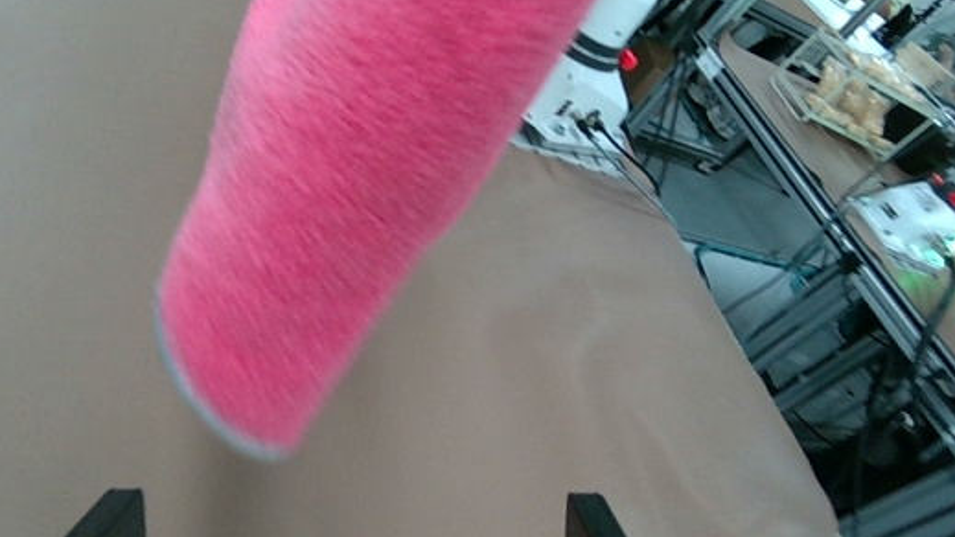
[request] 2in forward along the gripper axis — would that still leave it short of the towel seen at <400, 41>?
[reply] yep
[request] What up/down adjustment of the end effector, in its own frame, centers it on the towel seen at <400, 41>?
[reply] up 4.7in
